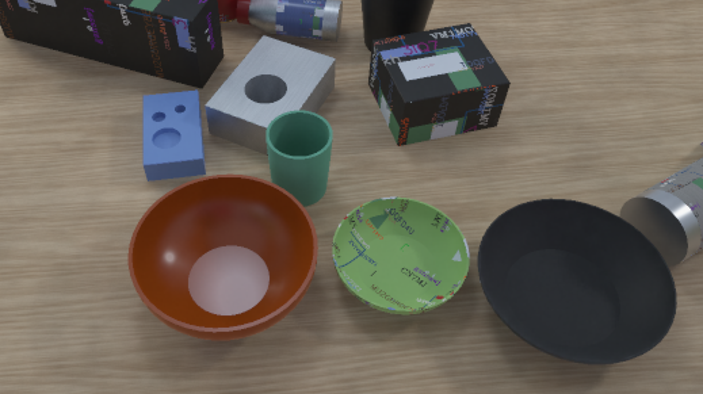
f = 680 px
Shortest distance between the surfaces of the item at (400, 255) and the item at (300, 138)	40 millimeters
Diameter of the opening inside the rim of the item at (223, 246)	136 millimeters
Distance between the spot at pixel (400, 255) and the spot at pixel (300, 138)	135 millimeters
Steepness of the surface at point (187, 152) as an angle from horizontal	1°
